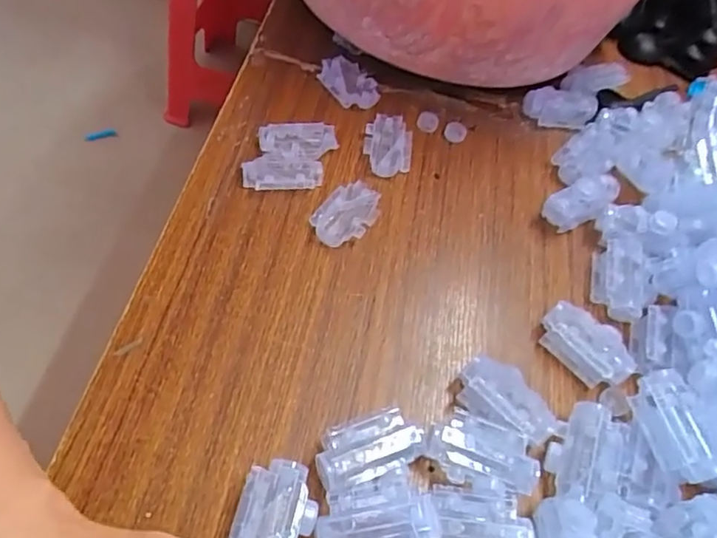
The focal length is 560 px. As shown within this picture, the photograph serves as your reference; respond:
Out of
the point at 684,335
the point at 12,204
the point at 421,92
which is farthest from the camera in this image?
the point at 12,204

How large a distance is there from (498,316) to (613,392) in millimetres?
98

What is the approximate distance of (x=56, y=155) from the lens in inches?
56.56

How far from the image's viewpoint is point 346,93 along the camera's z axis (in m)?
0.554

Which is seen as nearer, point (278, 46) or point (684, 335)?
point (684, 335)

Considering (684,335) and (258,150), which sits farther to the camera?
(258,150)

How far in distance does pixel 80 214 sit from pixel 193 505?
1.321m

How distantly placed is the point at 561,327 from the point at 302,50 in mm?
373

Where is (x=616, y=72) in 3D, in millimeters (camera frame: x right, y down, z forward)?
(263, -202, 598)

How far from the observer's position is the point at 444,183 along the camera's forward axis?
0.520m

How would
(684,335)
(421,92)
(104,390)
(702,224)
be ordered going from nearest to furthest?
(104,390)
(684,335)
(702,224)
(421,92)

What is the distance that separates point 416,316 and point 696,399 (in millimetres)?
190

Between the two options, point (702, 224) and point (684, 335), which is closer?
point (684, 335)

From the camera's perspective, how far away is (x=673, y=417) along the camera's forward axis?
14.61 inches

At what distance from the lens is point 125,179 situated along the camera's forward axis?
1442 millimetres

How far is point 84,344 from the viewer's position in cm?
144.9

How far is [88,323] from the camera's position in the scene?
1.452m

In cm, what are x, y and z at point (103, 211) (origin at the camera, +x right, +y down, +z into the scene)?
(-68.1, -15.2, 145.8)

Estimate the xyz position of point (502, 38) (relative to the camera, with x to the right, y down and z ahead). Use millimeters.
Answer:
(126, -202, 506)

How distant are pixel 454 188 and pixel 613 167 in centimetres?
15.8

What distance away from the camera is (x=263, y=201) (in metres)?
0.476

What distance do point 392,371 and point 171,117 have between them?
3.785 feet

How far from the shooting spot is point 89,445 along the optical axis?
348mm
